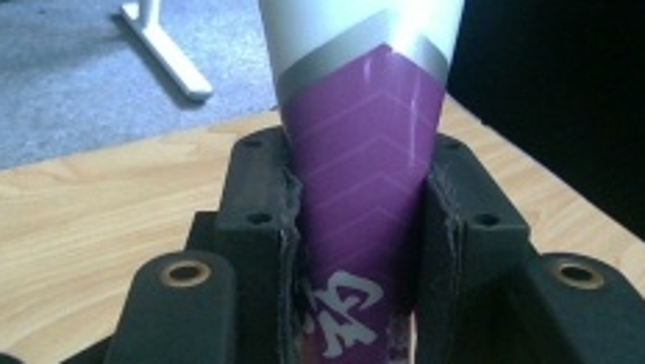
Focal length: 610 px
Say which is more distant from the camera: the tube @ (357, 190) or the spot at pixel (560, 18). Reply in plain English.
Answer:
Between the spot at pixel (560, 18) and the tube @ (357, 190), the one that lies farther from the camera is the spot at pixel (560, 18).
Could you check which is nearer to the camera, the spot at pixel (271, 104) or the spot at pixel (426, 31)? Reply in plain English.
Answer:
Comparing the spot at pixel (271, 104) and the spot at pixel (426, 31), the smaller distance from the camera belongs to the spot at pixel (426, 31).
Tell me the distance from the viewpoint to the spot at pixel (157, 98). Reply in plain English.
Answer:
The spot at pixel (157, 98) has a depth from the camera of 155.7 centimeters.
How far is the spot at pixel (515, 309) from me, looking through this camera? Reply in plain English.
Answer:
The camera is separated from the spot at pixel (515, 309) by 7.7 centimeters.
